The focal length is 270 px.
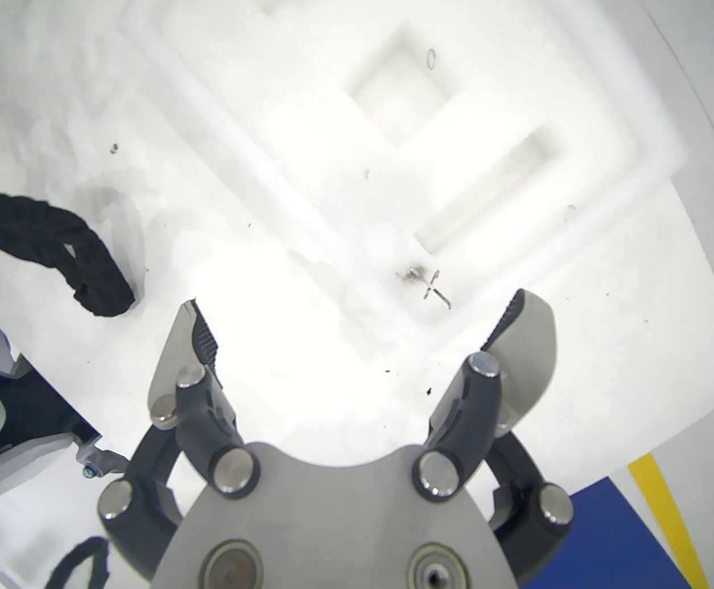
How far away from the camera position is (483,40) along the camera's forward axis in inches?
5.53

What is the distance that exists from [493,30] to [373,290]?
0.17m

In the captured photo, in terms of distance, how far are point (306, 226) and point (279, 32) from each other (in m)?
0.12

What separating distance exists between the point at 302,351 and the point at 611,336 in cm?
26.2

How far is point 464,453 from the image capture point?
0.07 metres

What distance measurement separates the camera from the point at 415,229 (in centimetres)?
17.6

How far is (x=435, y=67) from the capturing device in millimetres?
148

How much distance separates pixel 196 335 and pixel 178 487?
1.158ft

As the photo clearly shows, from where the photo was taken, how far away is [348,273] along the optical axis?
0.617 feet

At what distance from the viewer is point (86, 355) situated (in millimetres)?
268

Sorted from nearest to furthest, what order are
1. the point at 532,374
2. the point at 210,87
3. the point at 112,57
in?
the point at 532,374 → the point at 210,87 → the point at 112,57

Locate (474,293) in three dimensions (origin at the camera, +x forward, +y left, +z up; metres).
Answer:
(0.183, -0.077, 0.001)

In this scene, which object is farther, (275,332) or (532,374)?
(275,332)

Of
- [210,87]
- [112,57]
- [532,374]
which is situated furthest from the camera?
[112,57]

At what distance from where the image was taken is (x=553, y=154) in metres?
0.15

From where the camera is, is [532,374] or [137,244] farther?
[137,244]

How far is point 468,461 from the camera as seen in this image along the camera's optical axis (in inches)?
2.52

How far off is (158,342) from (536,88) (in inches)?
14.15

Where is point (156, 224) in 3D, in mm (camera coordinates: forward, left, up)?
(219, 174, 60)

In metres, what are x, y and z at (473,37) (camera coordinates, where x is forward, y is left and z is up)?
(0.140, -0.066, 0.144)

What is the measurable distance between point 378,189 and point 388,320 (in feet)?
0.30

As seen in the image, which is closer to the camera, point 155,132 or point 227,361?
point 155,132

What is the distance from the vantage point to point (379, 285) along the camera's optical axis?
7.46 inches
